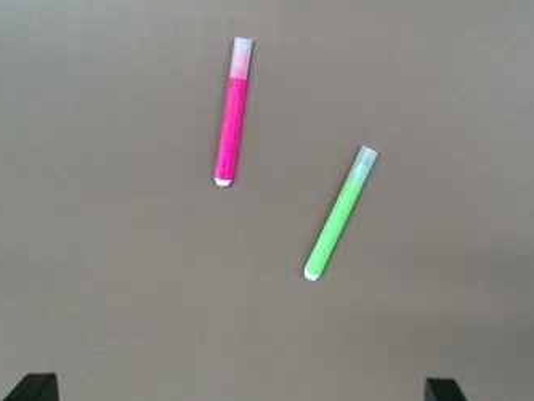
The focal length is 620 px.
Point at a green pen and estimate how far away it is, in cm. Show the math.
Pixel: (342, 214)
Edge pixels: (308, 279), (371, 148)
Apparent size = √((371 - 308)² + (279 - 148)²) = 145 px
Physical size ≈ 13.4 cm
Distance from the camera = focal length × physical size / apparent size = 620 × 13.4 / 145 = 57.3 cm
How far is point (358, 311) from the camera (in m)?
0.582
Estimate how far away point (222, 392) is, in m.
0.596
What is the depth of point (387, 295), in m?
0.579
